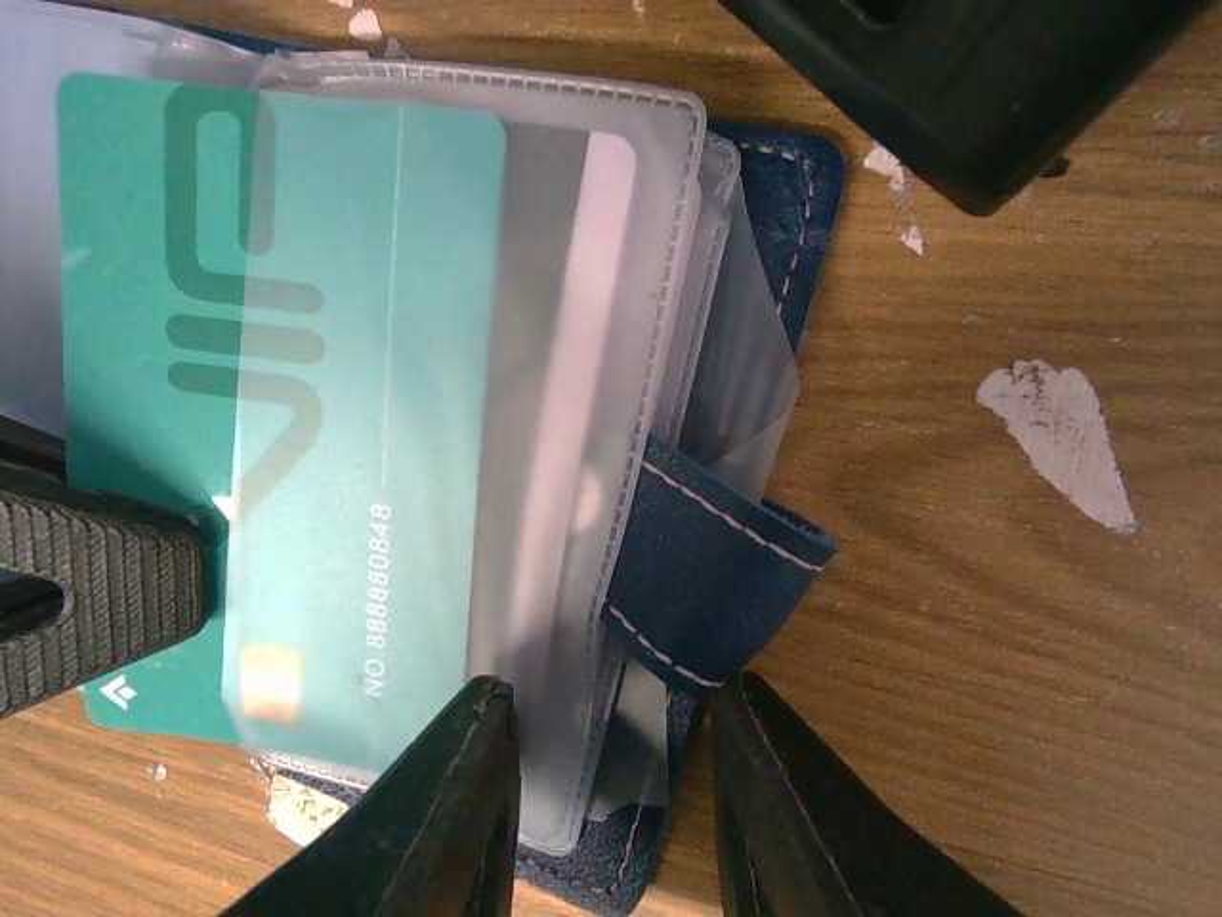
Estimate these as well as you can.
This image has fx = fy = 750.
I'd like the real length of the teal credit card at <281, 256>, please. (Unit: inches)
3.3
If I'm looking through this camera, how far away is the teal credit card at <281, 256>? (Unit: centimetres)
9.0
